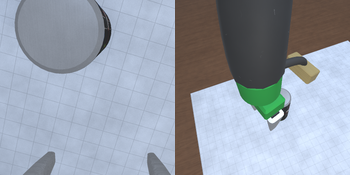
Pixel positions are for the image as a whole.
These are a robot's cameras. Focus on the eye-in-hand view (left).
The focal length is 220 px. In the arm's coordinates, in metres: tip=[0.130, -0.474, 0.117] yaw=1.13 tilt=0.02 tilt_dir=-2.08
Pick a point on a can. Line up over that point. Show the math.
Can: at (62, 33)
Spot straight below the gripper: (111, 96)
Error right in the picture: about -0.030 m
Error up in the picture: about 0.082 m
Picture right, in the arm's axes = (cos(yaw), sin(yaw)) = (cos(1.13), sin(1.13)) = (0.427, 0.904)
Picture up, in the arm's axes = (-sin(yaw), cos(yaw)) = (-0.904, 0.427)
Move = error right * picture right + error up * picture up = -0.030 * (0.427, 0.904) + 0.082 * (-0.904, 0.427) = (-0.087, 0.008) m
Target = tip + move = (0.130, -0.474) + (-0.087, 0.008) = (0.043, -0.466) m
Distance to move = sqrt((-0.087)^2 + 0.008^2) = 0.087 m
Already lined up (within 0.02 m)? 0.087 >= 0.02, so no
